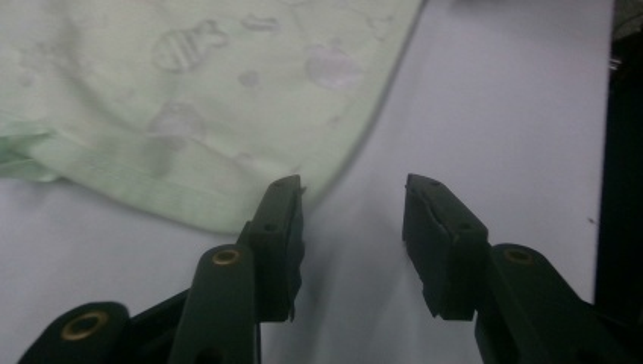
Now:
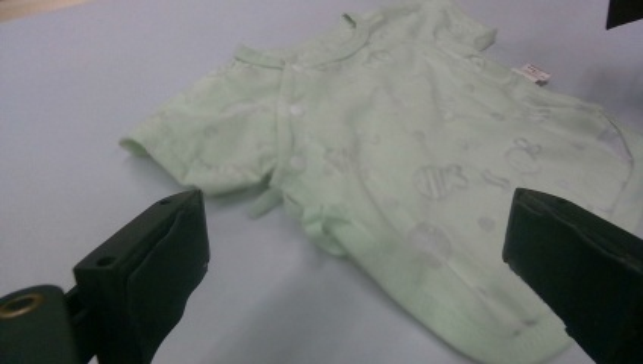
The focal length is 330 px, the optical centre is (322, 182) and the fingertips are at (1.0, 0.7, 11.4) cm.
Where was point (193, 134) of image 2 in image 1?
out of view
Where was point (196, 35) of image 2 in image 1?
out of view
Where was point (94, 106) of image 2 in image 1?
out of view
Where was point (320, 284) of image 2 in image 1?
[40, 221]
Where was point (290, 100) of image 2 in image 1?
out of view
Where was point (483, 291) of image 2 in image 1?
[247, 156]
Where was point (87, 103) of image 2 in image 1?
out of view
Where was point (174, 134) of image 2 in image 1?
out of view
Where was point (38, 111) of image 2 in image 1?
out of view
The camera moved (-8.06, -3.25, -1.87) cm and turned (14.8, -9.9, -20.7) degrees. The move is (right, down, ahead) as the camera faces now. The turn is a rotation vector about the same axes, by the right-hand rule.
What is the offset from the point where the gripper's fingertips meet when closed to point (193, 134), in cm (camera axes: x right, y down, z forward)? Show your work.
Match in image 1: out of view, so can't triangulate
Depth by eye ≈ 19.2 cm
Right of the camera = (x - centre x) × depth / focal length = (193 - 322) × 19.2 / 330 = -7.5 cm
Down from the camera = (y - centre y) × depth / focal length = (134 - 182) × 19.2 / 330 = -2.8 cm
From the fingertips = (right, down, depth) - fingertips = (-7.5, -2.8, 19.2) - (1.0, 0.7, 11.4) = (-8.5, -3.5, 7.8) cm
Between the fingers? no
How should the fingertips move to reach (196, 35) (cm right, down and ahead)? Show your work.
Match in image 1: out of view, so can't triangulate
Depth by eye ≈ 26.3 cm
Right of the camera = (x - centre x) × depth / focal length = (196 - 322) × 26.3 / 330 = -10.0 cm
Down from the camera = (y - centre y) × depth / focal length = (35 - 182) × 26.3 / 330 = -11.7 cm
From the fingertips = (right, down, depth) - fingertips = (-10.0, -11.7, 26.3) - (1.0, 0.7, 11.4) = (-11.0, -12.4, 14.9) cm
Between the fingers? no
